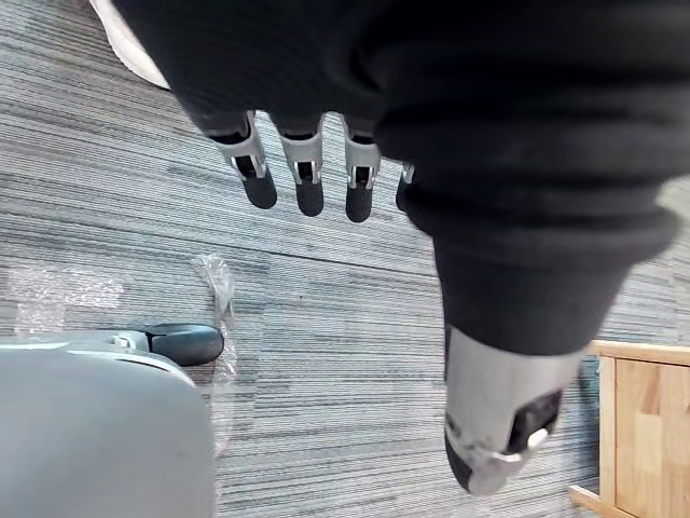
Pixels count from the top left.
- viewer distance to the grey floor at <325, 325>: 59.9 cm
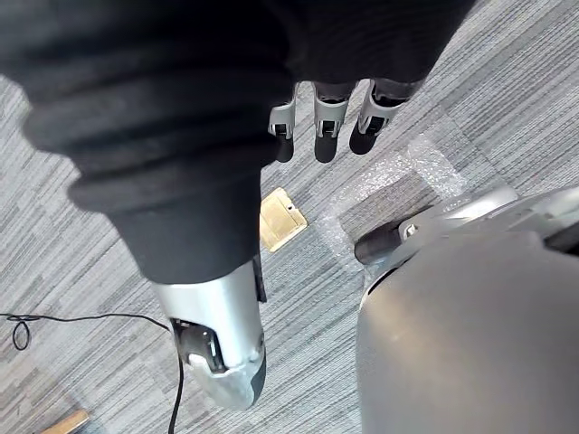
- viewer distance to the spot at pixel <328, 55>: 6.9 cm
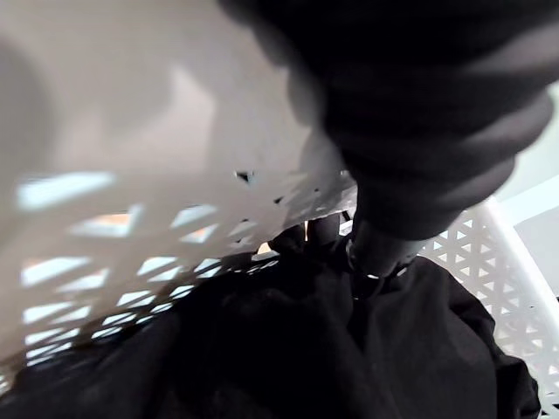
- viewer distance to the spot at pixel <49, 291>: 6.8 cm
